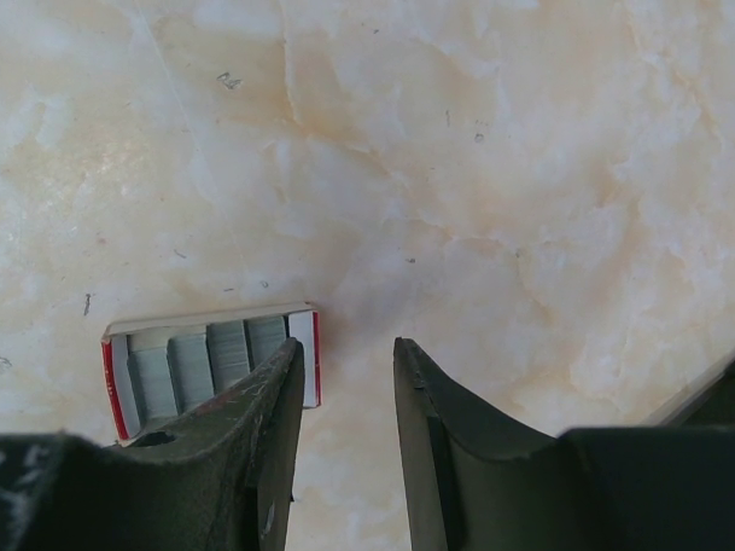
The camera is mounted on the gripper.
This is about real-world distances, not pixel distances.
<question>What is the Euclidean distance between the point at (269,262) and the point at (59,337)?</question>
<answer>2.8 inches</answer>
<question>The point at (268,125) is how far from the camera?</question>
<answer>6.0 inches</answer>
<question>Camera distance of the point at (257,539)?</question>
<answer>2.9 inches</answer>
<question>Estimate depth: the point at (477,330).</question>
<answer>7.7 inches</answer>
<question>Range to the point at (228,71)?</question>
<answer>5.7 inches</answer>
